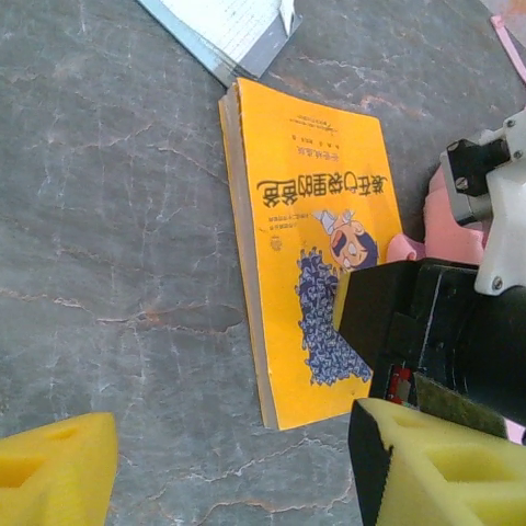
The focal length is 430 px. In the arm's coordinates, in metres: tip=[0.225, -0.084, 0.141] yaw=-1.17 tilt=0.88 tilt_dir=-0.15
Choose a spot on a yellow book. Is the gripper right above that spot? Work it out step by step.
Yellow book: at (315, 235)
Spot straight below the gripper: (85, 401)
Error right in the image: about 0.134 m
Error up in the image: about 0.100 m
Image right, in the arm's axes = (cos(yaw), sin(yaw)) = (cos(-1.17), sin(-1.17)) = (0.390, -0.921)
Image up, in the arm's axes = (-sin(yaw), cos(yaw)) = (0.921, 0.390)
Move = error right * image right + error up * image up = 0.134 * (0.390, -0.921) + 0.100 * (0.921, 0.390) = (0.144, -0.084) m
Target = tip + move = (0.225, -0.084) + (0.144, -0.084) = (0.369, -0.168) m
Distance to move = sqrt(0.144^2 + (-0.084)^2) = 0.167 m
Lined up (within 0.02 m)? 0.167 >= 0.02, so no
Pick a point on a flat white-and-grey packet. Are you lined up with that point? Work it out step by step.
Flat white-and-grey packet: at (232, 26)
Spot straight below the gripper: (85, 401)
Error right in the image: about 0.072 m
Error up in the image: about 0.233 m
Image right, in the arm's axes = (cos(yaw), sin(yaw)) = (cos(-1.17), sin(-1.17)) = (0.390, -0.921)
Image up, in the arm's axes = (-sin(yaw), cos(yaw)) = (0.921, 0.390)
Move = error right * image right + error up * image up = 0.072 * (0.390, -0.921) + 0.233 * (0.921, 0.390) = (0.243, 0.025) m
Target = tip + move = (0.225, -0.084) + (0.243, 0.025) = (0.468, -0.059) m
Distance to move = sqrt(0.243^2 + 0.025^2) = 0.244 m
Lined up (within 0.02 m)? 0.244 >= 0.02, so no
